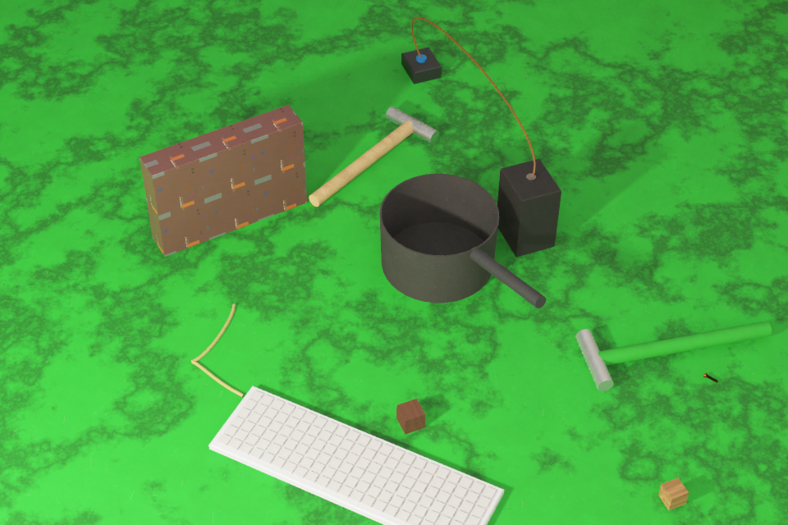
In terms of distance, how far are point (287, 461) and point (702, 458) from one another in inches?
24.85

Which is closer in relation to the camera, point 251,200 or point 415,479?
point 415,479

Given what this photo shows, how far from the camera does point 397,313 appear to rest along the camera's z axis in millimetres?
2353

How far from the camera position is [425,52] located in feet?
9.176

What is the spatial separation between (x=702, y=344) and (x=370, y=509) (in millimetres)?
622

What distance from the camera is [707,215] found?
2523 millimetres

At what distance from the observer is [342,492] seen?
208.3 cm

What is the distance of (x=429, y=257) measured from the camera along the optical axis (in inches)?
90.14

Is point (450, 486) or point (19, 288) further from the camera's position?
point (19, 288)

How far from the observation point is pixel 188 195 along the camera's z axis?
2.375 m

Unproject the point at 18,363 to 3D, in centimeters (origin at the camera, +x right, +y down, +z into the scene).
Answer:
(-60.5, 16.3, 227.2)

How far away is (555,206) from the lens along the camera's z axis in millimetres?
2388

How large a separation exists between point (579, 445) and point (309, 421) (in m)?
0.418

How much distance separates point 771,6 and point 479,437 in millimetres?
1307

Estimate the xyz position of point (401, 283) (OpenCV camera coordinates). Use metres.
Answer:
(0.013, 0.035, 2.368)

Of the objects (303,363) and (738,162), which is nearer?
(303,363)

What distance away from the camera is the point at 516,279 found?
2225 millimetres

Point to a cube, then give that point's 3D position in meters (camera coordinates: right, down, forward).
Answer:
(410, 416), at (0.026, 0.236, 2.161)
